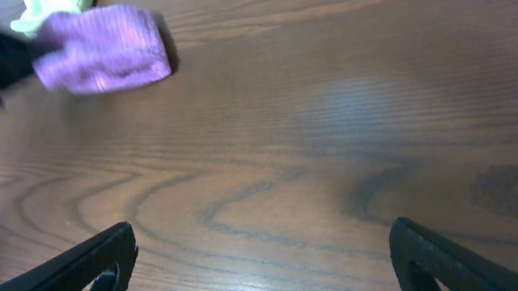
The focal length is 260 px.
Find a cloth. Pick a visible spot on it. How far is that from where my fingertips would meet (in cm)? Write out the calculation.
Where the fingertips would meet: pixel (256, 240), depth ≈ 9.5 cm
Cloth: pixel (108, 57), depth ≈ 32.0 cm
Ahead = object depth - fingertip depth = 32.0 - 9.5 = 22.5 cm
Right of the fingertips ≈ -18.1 cm
Down from the fingertips ≈ -14.1 cm
Straight-line distance = √(ahead² + right² + down²) = √(22.5² + (-18.1)² + (-14.1)²) = 32.1 cm
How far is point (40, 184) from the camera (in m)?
0.360
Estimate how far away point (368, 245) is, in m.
0.198
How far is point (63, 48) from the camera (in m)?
0.318
